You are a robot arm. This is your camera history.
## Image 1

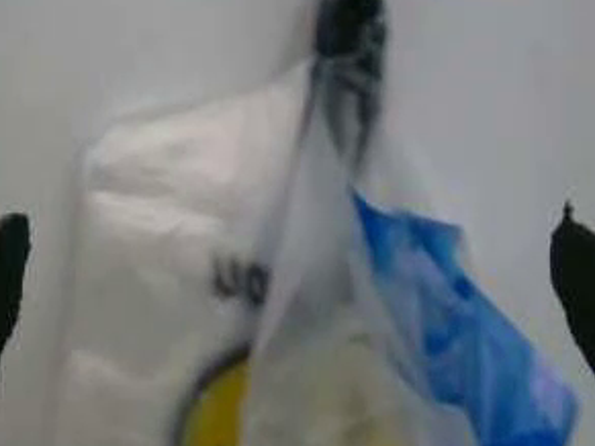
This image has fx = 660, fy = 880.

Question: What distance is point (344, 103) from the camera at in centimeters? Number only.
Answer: 44.7

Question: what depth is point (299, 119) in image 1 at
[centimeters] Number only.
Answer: 43.8

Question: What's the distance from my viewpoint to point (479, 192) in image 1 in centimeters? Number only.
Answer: 55.8

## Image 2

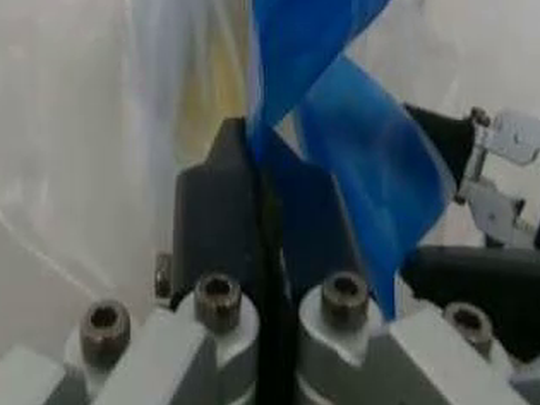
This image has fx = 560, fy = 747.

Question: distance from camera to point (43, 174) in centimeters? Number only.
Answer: 23.4

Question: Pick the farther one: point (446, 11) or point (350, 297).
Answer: point (446, 11)

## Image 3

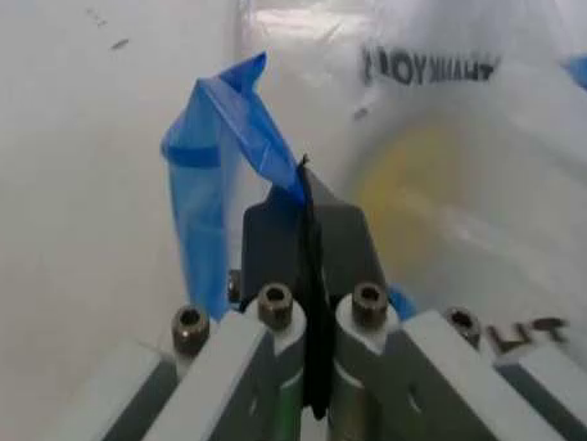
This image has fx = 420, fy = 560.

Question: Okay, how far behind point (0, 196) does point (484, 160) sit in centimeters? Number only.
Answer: 12.3

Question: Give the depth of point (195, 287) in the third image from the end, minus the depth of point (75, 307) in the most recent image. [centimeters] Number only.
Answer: 7.0

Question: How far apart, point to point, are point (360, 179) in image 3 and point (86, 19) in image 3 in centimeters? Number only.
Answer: 21.3

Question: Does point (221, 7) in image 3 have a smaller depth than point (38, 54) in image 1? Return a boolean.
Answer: True

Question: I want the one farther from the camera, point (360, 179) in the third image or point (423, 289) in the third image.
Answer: point (423, 289) in the third image

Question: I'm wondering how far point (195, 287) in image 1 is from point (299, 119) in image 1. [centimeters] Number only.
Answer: 10.7

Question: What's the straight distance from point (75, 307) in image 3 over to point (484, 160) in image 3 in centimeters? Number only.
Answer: 38.6

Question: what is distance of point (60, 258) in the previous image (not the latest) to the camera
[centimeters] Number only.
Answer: 24.7

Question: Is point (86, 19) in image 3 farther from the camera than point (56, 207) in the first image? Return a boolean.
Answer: False

